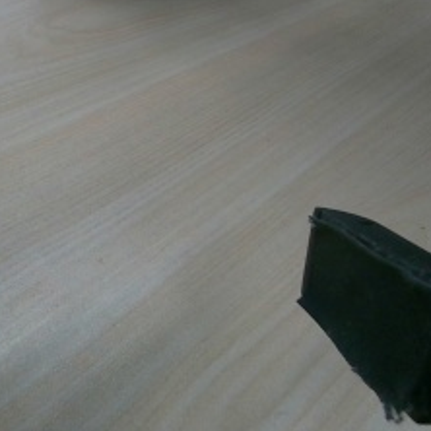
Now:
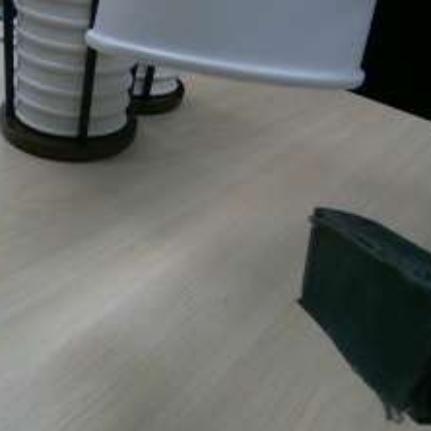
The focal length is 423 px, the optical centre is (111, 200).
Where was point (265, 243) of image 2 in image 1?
[316, 88]
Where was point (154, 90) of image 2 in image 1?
out of view
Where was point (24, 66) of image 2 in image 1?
out of view
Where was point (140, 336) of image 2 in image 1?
[179, 162]
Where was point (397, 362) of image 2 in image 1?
on the gripper
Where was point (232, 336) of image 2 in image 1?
[275, 170]
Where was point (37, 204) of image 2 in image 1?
[69, 32]
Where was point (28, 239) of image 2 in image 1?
[59, 65]
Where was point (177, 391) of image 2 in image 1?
[216, 213]
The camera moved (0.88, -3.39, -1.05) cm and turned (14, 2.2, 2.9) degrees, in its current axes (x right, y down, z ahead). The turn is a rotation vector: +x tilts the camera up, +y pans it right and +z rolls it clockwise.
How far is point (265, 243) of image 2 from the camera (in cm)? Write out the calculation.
In image 1: (316, 88)
Lens distortion: small
Corrected for the turn = (316, 88) rotated by (-14, -2.2, -2.9) degrees = (286, 186)
Shift in y = 186 - 243 = -57 px
Pixels from centre = 186 - 200 = -14 px
Depth = (focal length × move down - pixels from centre × move ahead) / shift = (423 × (-3.39) - (-14) × (-1.05)) / (-57) = (-1433.97 - 14.7) / (-57) = -1448.67 / (-57) = 25.4 cm
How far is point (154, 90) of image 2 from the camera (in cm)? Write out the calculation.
In image 1: out of view, so can't triangulate
Depth ≈ 35.8 cm
